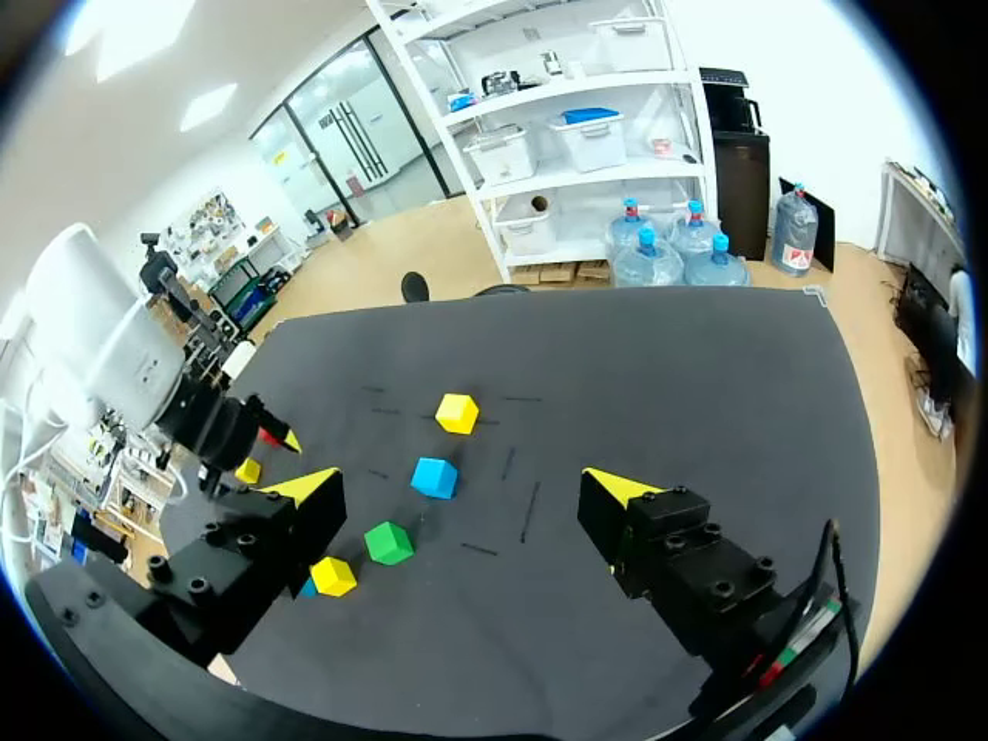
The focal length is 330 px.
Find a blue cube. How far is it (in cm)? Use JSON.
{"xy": [434, 479], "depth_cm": 28.2}
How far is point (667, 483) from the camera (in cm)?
22.3
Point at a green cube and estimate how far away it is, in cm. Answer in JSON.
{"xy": [389, 547], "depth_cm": 24.8}
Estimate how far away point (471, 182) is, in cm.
139.6
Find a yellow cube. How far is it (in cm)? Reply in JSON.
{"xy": [457, 412], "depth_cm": 32.7}
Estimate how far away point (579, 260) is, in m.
1.550
